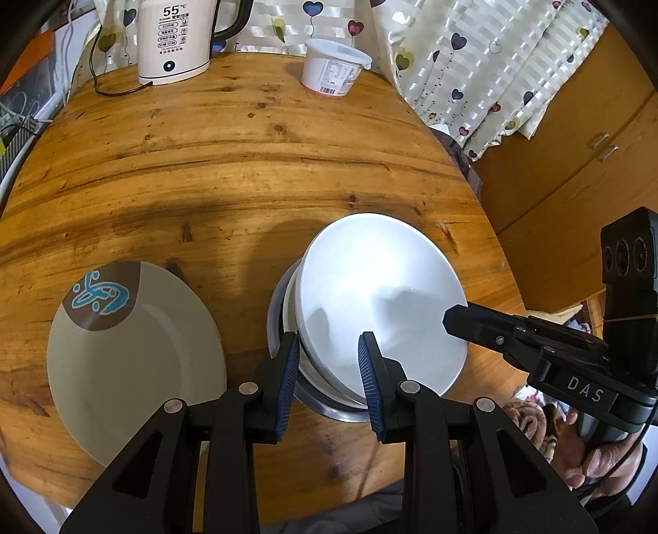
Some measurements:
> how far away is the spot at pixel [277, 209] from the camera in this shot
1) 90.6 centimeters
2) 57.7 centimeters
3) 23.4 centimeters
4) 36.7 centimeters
3)
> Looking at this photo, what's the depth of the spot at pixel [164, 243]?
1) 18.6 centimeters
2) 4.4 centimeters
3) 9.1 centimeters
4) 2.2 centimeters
1)
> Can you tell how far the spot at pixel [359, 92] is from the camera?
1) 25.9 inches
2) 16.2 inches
2)
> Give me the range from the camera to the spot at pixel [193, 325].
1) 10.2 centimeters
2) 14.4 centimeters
2)
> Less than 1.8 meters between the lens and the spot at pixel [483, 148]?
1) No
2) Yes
2)
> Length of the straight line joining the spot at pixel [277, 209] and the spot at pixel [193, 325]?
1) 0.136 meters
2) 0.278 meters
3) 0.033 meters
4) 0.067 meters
1)
